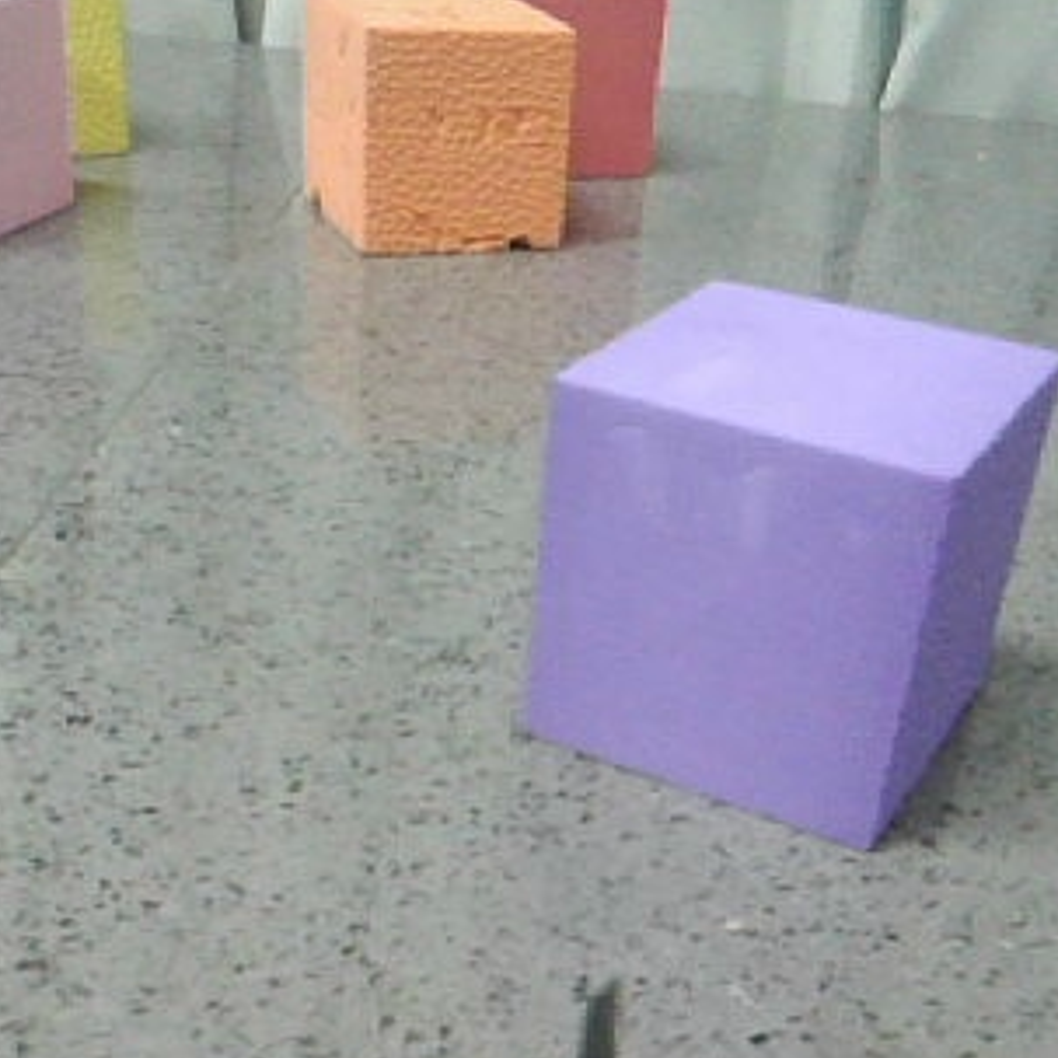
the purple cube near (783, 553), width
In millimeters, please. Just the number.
75

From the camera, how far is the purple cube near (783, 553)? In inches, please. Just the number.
9.4

